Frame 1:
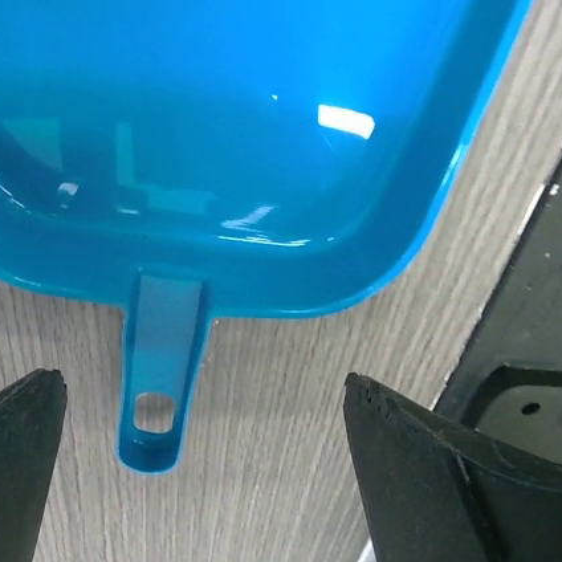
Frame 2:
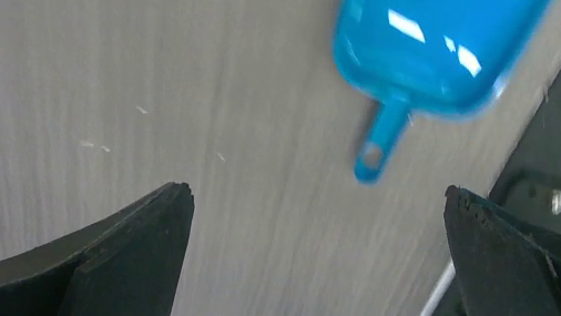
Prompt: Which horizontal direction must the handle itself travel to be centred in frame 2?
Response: left

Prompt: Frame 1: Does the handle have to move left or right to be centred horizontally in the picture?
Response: right

